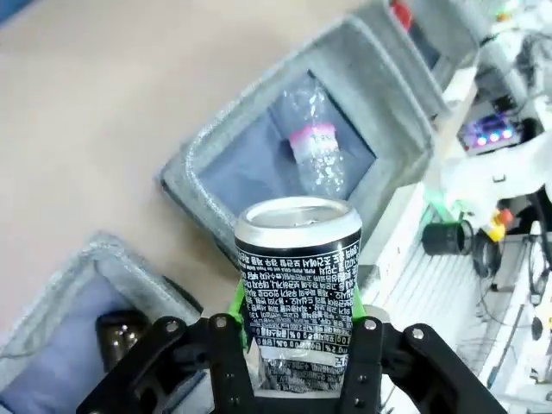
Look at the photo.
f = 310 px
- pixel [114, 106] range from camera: 30cm
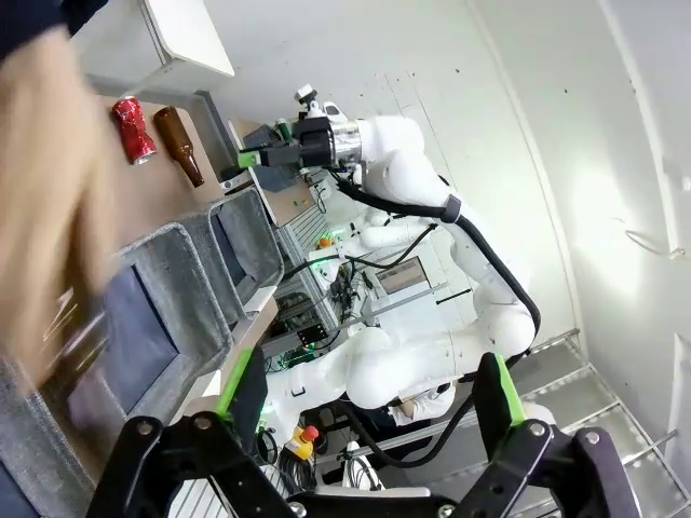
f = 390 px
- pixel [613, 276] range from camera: 234cm
